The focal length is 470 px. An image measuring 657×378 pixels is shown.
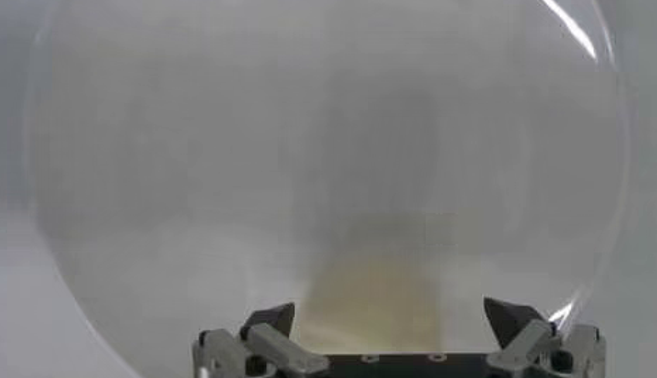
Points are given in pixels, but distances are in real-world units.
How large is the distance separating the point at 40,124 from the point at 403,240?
19.3cm

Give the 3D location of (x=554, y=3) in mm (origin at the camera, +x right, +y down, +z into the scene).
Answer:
(127, -104, 253)

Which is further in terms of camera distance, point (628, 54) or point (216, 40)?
point (628, 54)

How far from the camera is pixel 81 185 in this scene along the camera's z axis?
0.23 metres

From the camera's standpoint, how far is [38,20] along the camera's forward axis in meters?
0.24

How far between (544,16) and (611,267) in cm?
16.8

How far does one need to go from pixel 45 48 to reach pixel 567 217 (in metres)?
0.30

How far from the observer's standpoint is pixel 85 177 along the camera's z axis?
0.771ft

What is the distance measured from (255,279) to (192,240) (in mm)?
40

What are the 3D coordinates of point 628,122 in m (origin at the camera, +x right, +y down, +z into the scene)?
(0.197, -0.044, 0.288)

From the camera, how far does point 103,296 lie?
0.23 metres

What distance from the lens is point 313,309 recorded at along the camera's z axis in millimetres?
269

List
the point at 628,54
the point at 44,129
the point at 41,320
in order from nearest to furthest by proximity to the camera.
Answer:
the point at 44,129, the point at 41,320, the point at 628,54

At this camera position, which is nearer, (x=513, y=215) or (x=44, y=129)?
(x=44, y=129)

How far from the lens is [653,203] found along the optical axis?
0.29 m

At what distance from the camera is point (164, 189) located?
0.811ft

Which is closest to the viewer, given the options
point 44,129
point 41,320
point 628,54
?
point 44,129

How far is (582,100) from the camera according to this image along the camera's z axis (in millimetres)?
260

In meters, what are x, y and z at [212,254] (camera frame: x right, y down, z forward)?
(-0.062, 0.036, 0.255)

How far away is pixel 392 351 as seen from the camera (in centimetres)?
27.4

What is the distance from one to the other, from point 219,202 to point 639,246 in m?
0.28

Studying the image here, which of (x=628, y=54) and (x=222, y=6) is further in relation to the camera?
(x=628, y=54)

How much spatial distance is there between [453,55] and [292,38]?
91mm
